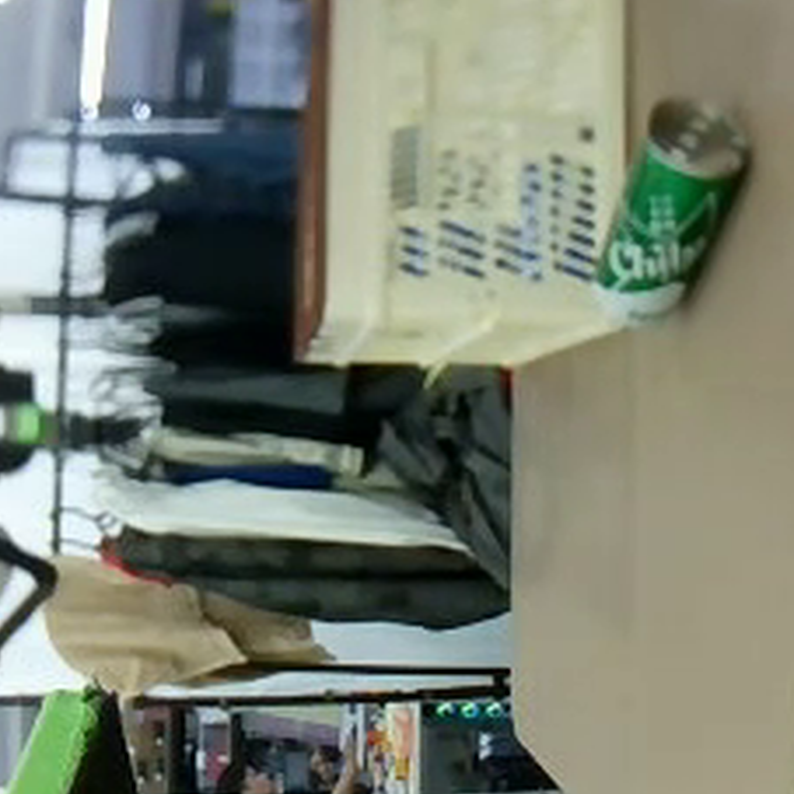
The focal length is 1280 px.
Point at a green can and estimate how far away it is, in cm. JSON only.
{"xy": [683, 187], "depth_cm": 61.6}
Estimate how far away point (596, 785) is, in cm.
85.1
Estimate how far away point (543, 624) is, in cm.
105.4
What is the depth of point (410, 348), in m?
0.918
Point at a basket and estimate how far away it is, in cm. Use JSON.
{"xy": [466, 110], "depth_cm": 81.1}
